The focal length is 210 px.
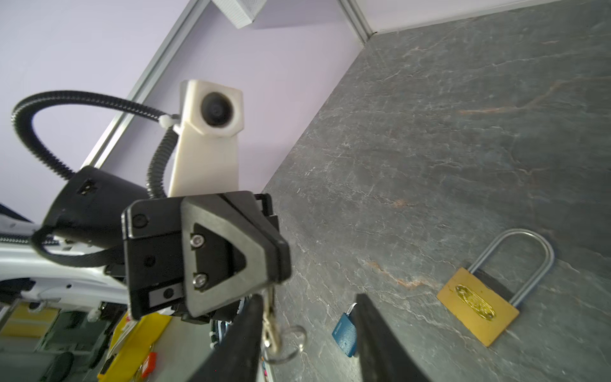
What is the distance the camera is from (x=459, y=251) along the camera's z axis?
0.865 ft

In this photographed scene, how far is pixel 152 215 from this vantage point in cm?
12.4

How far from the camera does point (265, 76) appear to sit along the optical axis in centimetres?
62.5

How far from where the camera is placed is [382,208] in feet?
1.192

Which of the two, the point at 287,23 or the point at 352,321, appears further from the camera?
the point at 287,23

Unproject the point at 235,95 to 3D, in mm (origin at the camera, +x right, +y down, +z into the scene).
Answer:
(-49, -56, 145)

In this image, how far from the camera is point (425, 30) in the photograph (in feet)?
1.639

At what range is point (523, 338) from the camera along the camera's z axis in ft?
0.659

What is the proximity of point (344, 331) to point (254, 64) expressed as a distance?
2.054 feet

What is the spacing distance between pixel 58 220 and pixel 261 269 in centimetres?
17.1

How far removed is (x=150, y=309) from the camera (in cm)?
13.0

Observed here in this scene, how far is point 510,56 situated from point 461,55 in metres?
0.081

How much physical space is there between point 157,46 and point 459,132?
0.655 metres

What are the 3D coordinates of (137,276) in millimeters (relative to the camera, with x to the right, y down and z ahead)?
(-98, 50, 122)

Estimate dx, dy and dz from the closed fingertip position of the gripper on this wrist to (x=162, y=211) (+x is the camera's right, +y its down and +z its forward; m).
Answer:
(-0.086, -0.035, 0.033)

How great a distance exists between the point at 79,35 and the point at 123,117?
0.161m

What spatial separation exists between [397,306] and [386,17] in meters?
0.668

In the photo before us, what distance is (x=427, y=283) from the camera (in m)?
0.272

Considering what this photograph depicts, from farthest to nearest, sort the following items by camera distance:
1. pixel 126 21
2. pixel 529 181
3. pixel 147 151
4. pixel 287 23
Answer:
pixel 287 23 → pixel 147 151 → pixel 126 21 → pixel 529 181

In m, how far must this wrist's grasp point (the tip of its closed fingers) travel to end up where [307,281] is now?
0.331

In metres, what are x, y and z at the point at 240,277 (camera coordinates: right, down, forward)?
(-0.032, 0.041, 0.100)

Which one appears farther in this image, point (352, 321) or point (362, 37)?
point (362, 37)

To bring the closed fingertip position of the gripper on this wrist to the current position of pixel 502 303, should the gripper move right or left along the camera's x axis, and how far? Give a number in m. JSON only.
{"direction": "right", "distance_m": 0.190}

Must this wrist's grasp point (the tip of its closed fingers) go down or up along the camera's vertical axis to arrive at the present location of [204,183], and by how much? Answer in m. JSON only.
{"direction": "up", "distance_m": 0.051}

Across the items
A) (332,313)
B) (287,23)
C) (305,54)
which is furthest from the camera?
(305,54)

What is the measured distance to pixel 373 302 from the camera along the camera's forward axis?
30.3cm
